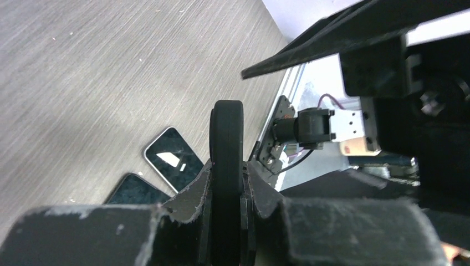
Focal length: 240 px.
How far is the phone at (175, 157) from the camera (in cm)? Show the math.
Physical size ≈ 6.7 cm
Opposite edges: (158, 173), (188, 146)
Apparent size = √((188 - 158)² + (173 - 146)²) = 40 px
Distance from the camera = focal length × physical size / apparent size = 240 × 6.7 / 40 = 40.2 cm
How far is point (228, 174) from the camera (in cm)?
9.9
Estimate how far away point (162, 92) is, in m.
0.391
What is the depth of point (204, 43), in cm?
46.3
